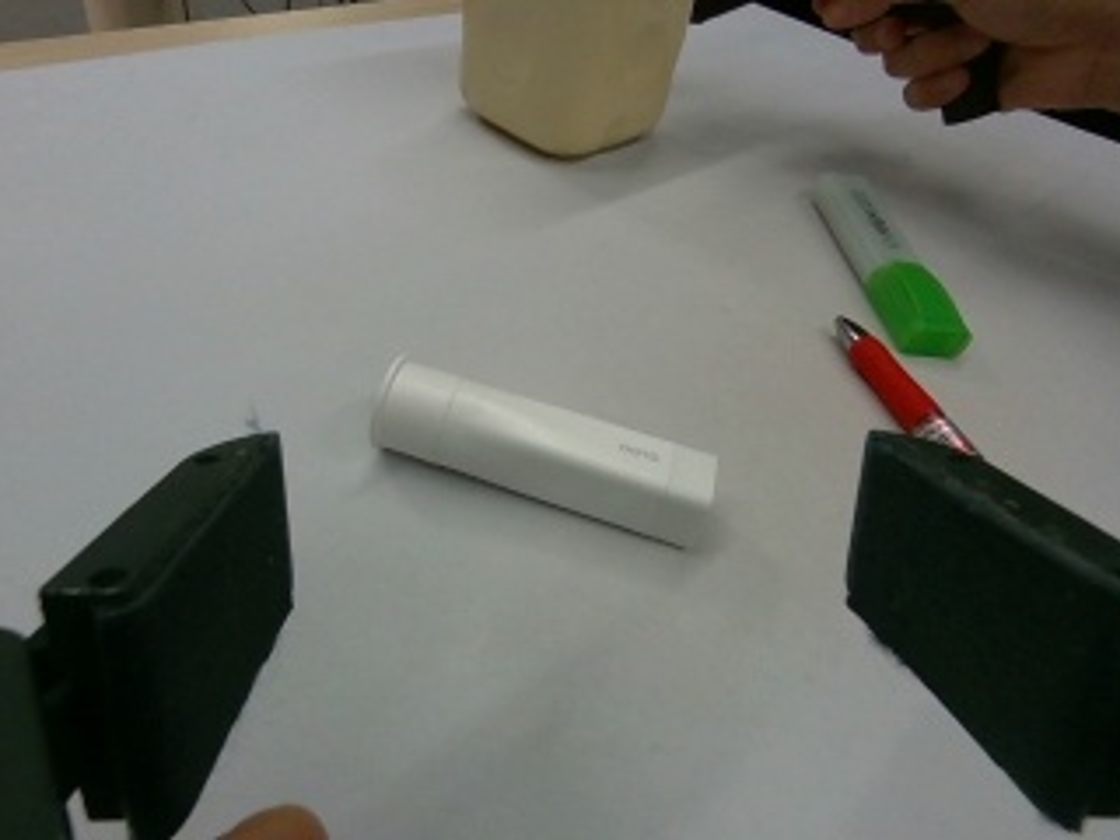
Measured from the camera, the white tube near (544, 453) is 19.3 centimeters away.
The actual length of the white tube near (544, 453) is close to 8.9 centimeters.
A grasp on the white tube near (544, 453) requires a jaw opening of about 2.5 centimeters.
